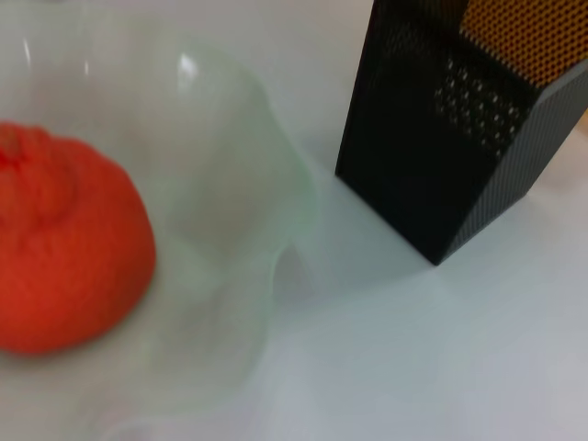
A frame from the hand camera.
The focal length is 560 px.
**Question:** Find the depth of the point at (561,219). Use cm. Just the number.
**Answer:** 28.9

**Question:** Find the depth of the point at (486,115). Use cm. Just the number.
**Answer:** 19.6

**Question:** Find the depth of the point at (422,297). Use cm. Just the number.
**Answer:** 25.8

**Question:** Find the depth of the point at (322,230). Use cm. Just the number.
**Answer:** 27.4

